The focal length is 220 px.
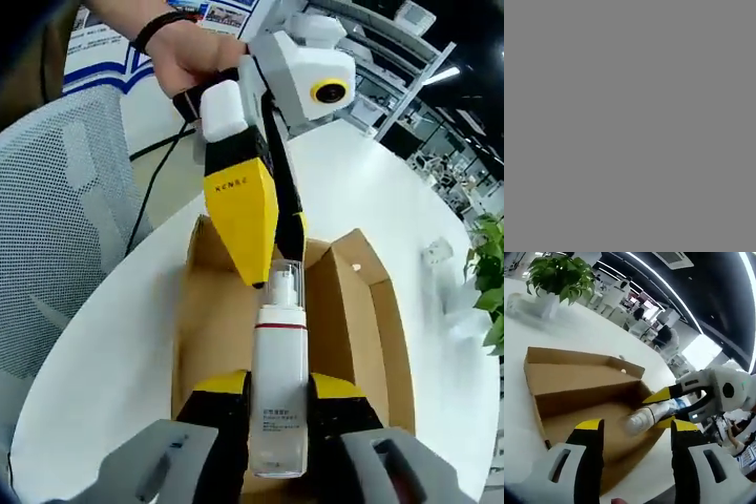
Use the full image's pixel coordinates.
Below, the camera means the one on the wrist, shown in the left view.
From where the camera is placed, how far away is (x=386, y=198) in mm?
618

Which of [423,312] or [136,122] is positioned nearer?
[423,312]

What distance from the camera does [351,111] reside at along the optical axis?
63.29 inches

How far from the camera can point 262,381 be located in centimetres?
8.8

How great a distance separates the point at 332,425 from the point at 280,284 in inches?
3.07

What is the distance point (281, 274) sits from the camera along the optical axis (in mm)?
123

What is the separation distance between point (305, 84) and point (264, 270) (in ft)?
0.39

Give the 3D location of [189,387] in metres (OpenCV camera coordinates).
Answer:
(-0.069, 0.137, 0.191)

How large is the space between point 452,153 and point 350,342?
6838 mm

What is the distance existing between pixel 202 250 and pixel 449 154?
686.0cm

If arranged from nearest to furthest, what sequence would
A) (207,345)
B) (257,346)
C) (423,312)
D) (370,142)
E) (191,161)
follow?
(257,346)
(207,345)
(423,312)
(370,142)
(191,161)

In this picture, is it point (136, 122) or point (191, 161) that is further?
point (191, 161)

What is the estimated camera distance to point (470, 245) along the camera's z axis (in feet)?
2.94

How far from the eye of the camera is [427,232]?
0.62 meters

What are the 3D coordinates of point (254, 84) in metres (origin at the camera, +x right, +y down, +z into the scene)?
(-0.002, -0.094, 0.099)

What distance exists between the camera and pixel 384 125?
1423mm

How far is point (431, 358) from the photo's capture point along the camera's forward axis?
0.990 feet
